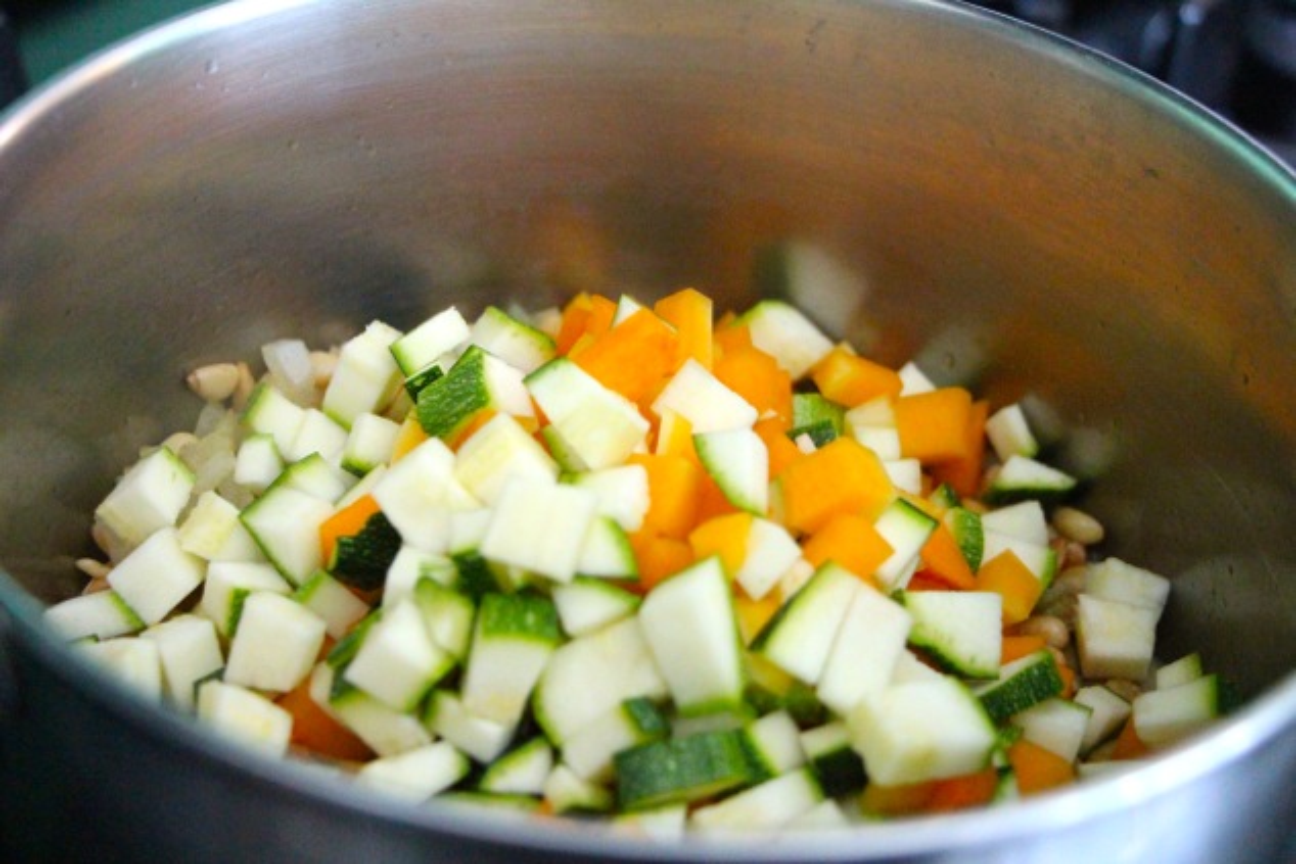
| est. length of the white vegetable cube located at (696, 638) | 0.021 m. |
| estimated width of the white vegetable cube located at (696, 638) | 0.013 m. |
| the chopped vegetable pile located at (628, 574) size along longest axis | 0.183 m. |
